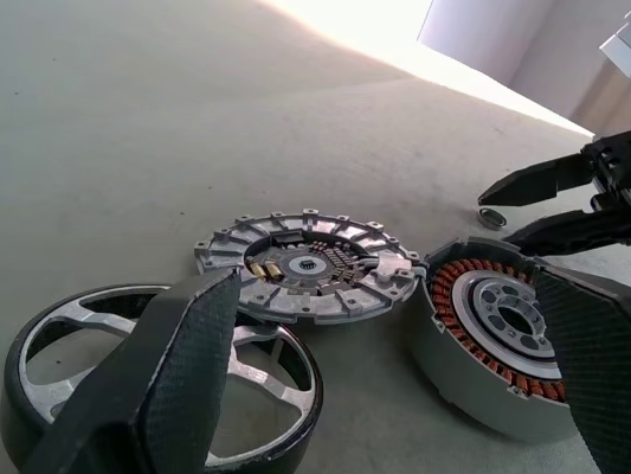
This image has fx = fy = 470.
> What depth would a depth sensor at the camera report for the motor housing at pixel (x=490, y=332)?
7.0 inches
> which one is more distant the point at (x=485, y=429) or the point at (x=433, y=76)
the point at (x=433, y=76)
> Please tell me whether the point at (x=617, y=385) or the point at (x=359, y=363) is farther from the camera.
the point at (x=359, y=363)
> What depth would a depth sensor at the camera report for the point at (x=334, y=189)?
11.3 inches
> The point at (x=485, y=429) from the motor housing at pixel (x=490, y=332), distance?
1.5 inches
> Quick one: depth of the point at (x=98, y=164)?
9.3 inches
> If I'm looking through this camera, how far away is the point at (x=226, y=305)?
3.8 inches
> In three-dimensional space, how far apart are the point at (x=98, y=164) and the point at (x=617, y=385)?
9.2 inches
